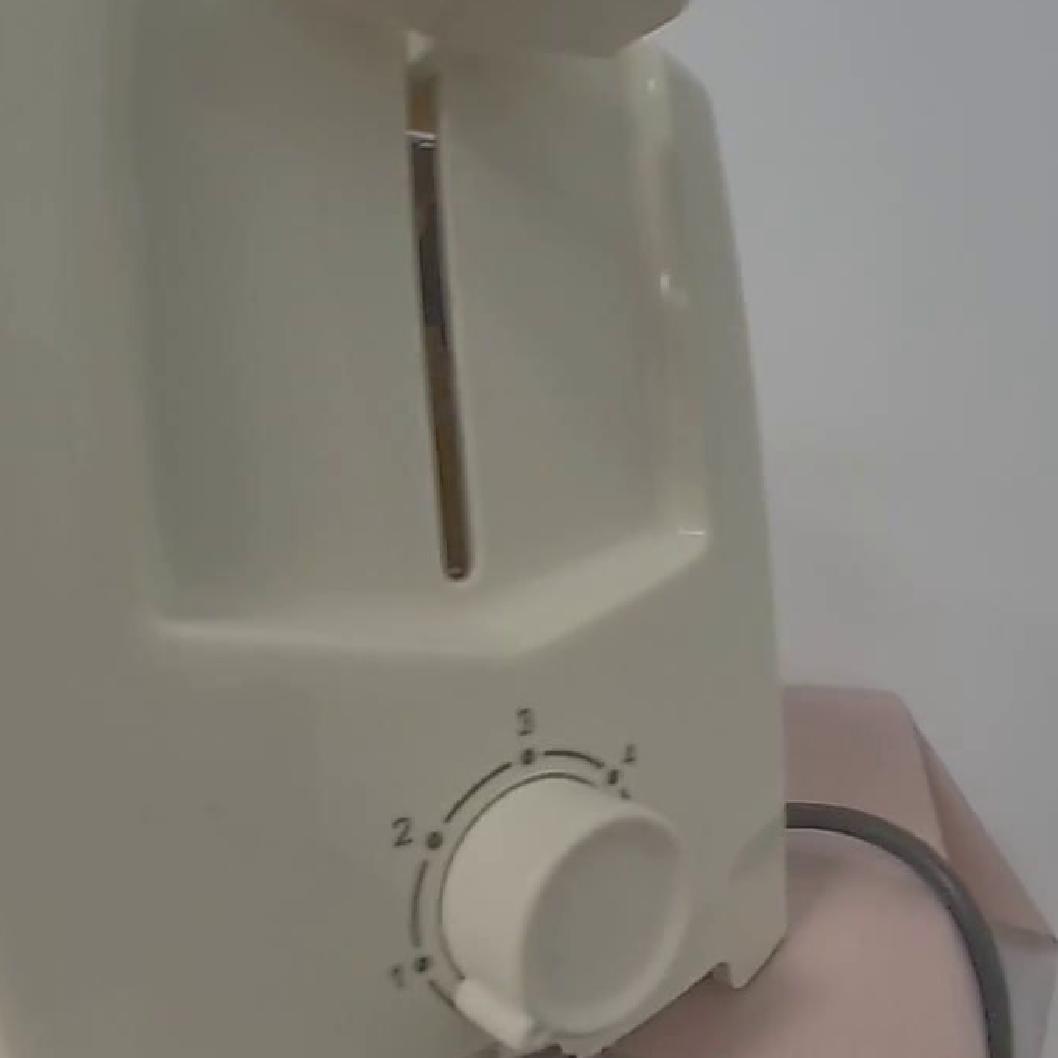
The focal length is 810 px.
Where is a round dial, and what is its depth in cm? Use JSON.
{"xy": [564, 887], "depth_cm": 8.6}
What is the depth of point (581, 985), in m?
0.088
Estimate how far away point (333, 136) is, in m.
0.080
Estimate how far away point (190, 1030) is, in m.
0.073
